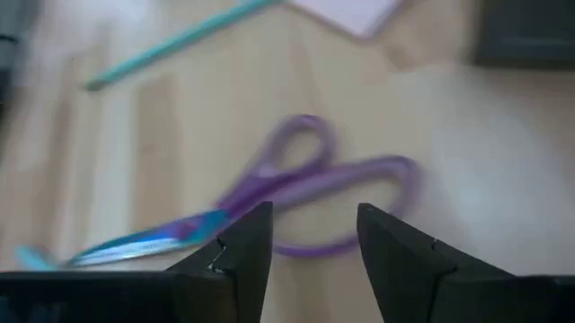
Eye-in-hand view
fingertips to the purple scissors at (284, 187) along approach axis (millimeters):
43
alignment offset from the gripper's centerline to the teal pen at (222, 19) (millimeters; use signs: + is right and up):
-61, 81
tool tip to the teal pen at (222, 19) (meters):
0.179
